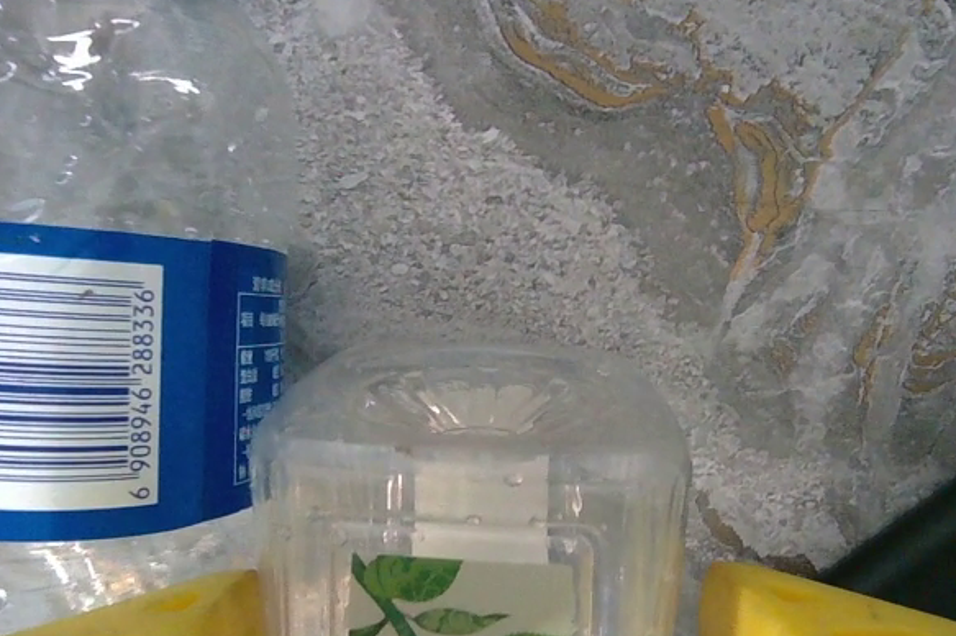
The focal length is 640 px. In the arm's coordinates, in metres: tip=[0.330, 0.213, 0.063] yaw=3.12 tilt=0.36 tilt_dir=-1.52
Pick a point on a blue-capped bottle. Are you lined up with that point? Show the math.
Blue-capped bottle: pixel (123, 130)
Spot straight below the gripper: (484, 598)
Gap right in the image: about -0.074 m
Gap up in the image: about 0.080 m
Image right, in the arm's axes = (cos(yaw), sin(yaw)) = (cos(3.12), sin(3.12)) = (-1.000, 0.022)
Image up, in the arm's axes = (-sin(yaw), cos(yaw)) = (-0.022, -1.000)
Move = gap right * image right + gap up * image up = -0.074 * (-1.000, 0.022) + 0.080 * (-0.022, -1.000) = (0.072, -0.082) m
New position = tip + move = (0.330, 0.213) + (0.072, -0.082) = (0.402, 0.131) m
Length of the move = sqrt(0.072^2 + (-0.082)^2) = 0.109 m
Lined up (within 0.02 m)? 0.109 >= 0.02, so no
